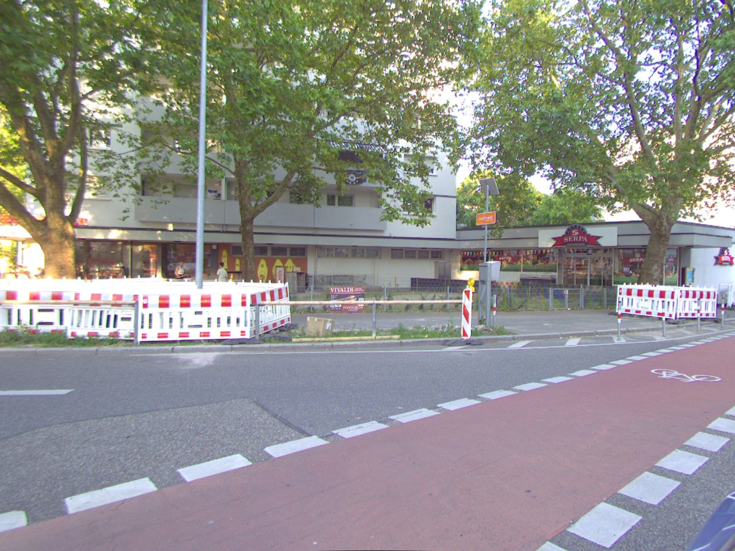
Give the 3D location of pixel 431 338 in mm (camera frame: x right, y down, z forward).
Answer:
(1418, 1329, 10031)

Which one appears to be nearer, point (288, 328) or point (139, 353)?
point (139, 353)

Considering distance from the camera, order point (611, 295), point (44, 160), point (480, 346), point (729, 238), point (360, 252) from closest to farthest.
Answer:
point (480, 346), point (44, 160), point (611, 295), point (729, 238), point (360, 252)

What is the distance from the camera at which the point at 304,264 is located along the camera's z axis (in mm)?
29375

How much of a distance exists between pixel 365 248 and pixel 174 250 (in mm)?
13928

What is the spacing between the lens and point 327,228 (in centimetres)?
2981

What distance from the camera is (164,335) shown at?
9.10 metres

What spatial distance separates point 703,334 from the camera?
11.7m

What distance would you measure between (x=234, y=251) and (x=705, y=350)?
81.1ft

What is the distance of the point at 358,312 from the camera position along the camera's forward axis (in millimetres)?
15164

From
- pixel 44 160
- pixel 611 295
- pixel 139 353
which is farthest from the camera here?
pixel 611 295

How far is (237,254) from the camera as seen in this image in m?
28.5

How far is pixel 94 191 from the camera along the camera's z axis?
2640 cm

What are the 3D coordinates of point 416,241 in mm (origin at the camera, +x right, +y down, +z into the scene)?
(3177, -2105, 29508)

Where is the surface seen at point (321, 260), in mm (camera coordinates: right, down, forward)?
(-2958, -934, 29694)

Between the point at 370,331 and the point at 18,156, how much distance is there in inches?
646

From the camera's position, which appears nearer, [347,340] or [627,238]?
[347,340]

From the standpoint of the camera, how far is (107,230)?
80.9 ft

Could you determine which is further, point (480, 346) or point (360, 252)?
point (360, 252)

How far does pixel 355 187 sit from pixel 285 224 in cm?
545

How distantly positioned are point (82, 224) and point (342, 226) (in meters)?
14.8

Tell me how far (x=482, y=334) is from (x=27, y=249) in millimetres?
25976

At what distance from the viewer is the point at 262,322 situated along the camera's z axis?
1018 centimetres
